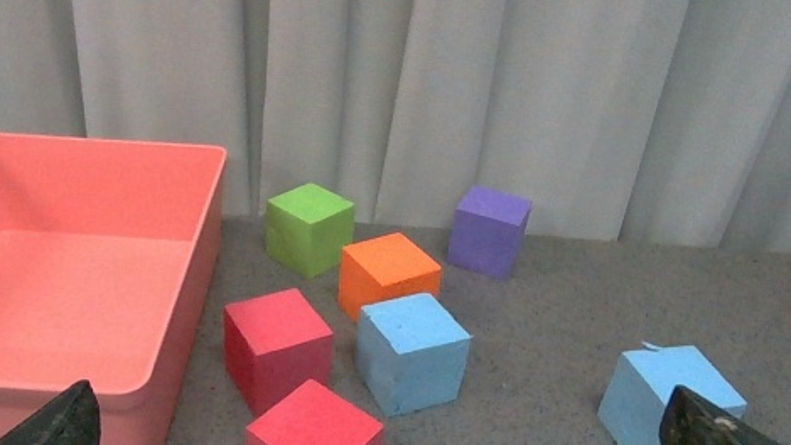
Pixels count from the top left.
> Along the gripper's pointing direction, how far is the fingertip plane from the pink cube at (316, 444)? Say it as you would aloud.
Two hundred eleven millimetres.
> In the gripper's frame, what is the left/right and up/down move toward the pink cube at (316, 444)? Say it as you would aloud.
Left eight millimetres and down two hundred six millimetres.
